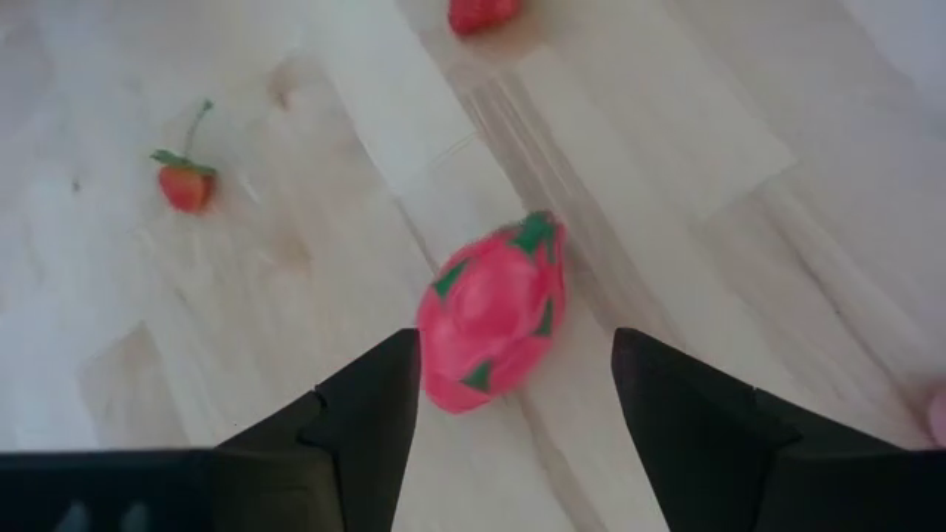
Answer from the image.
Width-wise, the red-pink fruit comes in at 48 mm.
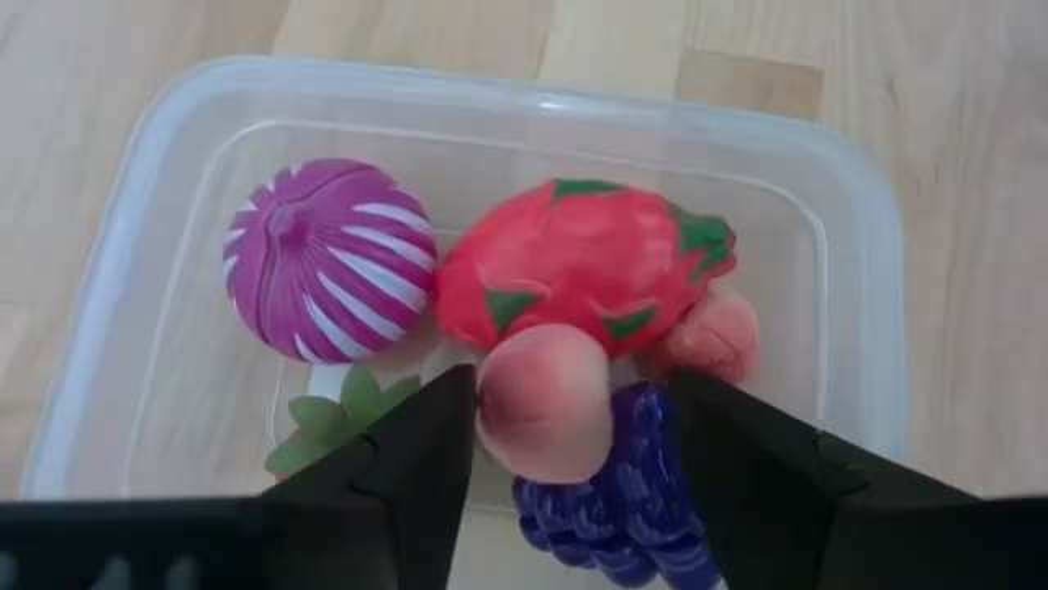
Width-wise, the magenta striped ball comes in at 52 mm.
